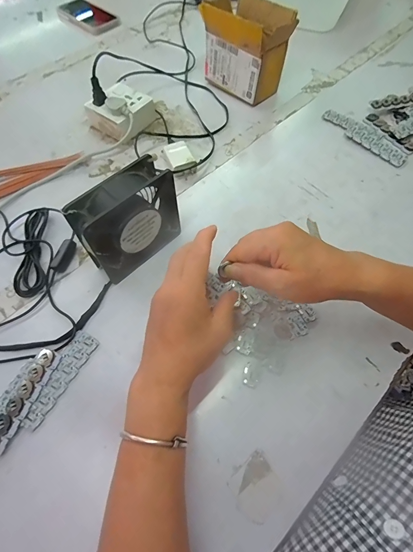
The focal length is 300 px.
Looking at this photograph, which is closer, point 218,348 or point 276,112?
point 218,348

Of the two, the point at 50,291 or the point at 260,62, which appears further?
the point at 260,62

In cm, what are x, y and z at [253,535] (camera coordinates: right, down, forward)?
(4.2, 23.2, 27.1)

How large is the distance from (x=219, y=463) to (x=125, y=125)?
0.499m

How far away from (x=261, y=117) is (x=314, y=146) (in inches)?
4.60

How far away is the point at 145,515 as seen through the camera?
211 millimetres

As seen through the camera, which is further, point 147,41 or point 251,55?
point 147,41

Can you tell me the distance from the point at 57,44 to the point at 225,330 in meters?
0.782

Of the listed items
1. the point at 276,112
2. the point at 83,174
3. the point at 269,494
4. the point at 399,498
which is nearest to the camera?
the point at 399,498

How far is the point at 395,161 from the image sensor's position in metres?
0.492

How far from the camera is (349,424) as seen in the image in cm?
30.9

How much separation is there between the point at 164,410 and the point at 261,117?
1.730 ft

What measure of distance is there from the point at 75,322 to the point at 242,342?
7.87 inches

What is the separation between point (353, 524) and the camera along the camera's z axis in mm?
222

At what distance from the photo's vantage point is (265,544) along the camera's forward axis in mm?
268

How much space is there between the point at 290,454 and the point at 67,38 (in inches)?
35.69

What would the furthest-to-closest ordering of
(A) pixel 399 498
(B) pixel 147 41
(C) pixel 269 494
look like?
(B) pixel 147 41 > (C) pixel 269 494 > (A) pixel 399 498

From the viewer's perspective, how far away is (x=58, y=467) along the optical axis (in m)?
0.305

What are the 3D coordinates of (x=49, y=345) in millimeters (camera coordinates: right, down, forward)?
(-181, 81, 351)

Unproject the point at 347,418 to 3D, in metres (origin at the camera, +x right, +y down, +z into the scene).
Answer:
(0.145, 0.146, 0.312)

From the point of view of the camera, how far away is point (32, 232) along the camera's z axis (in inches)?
16.56

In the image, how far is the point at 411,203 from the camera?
458mm

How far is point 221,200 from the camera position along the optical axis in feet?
1.512
